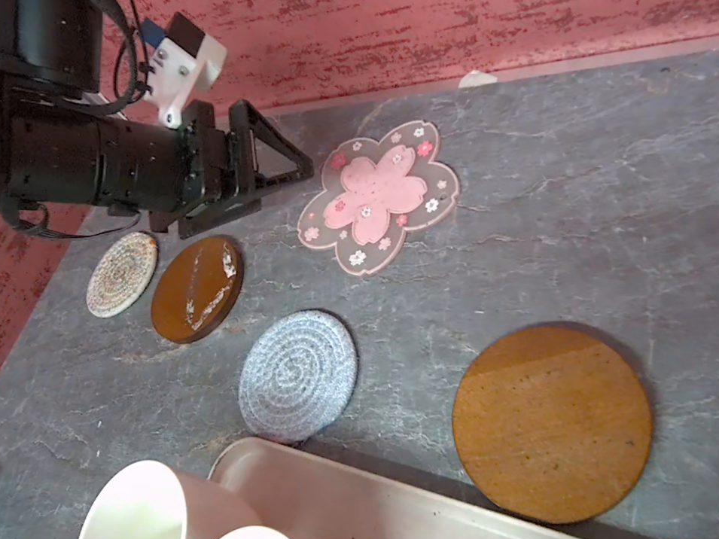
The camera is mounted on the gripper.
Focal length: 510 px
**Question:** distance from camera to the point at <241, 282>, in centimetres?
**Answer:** approximately 48.9 centimetres

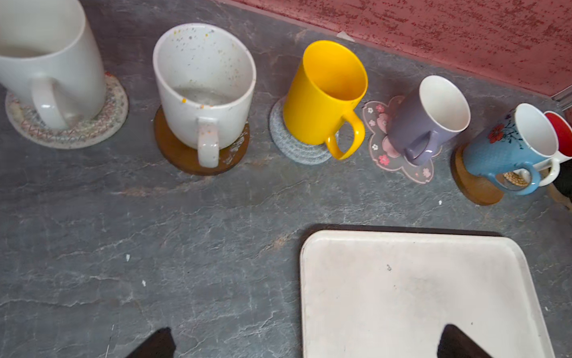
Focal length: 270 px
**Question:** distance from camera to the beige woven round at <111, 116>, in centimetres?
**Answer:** approximately 32.0 centimetres

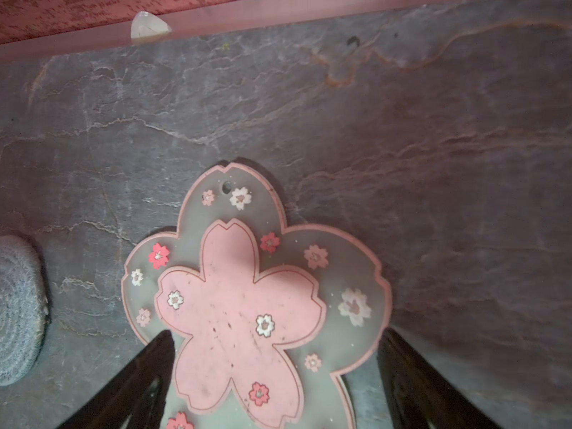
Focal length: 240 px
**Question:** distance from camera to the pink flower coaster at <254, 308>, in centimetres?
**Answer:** approximately 12.6 centimetres

